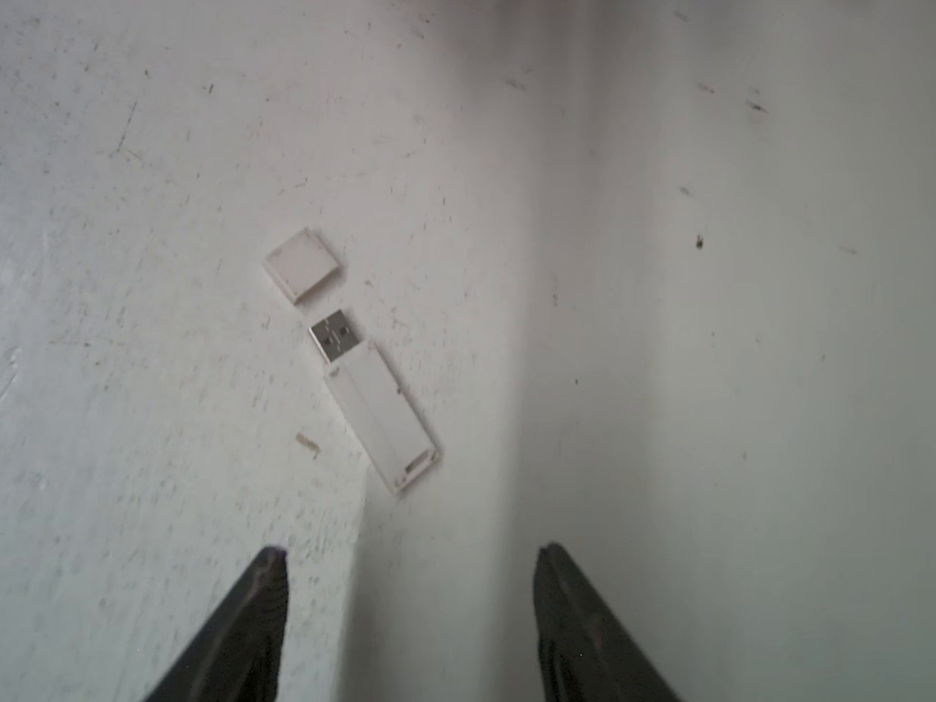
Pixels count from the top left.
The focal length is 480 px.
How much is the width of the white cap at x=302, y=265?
Roughly 1.9 centimeters
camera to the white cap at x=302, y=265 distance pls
Roughly 14.9 centimeters
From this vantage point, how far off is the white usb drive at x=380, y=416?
Roughly 14.7 centimeters
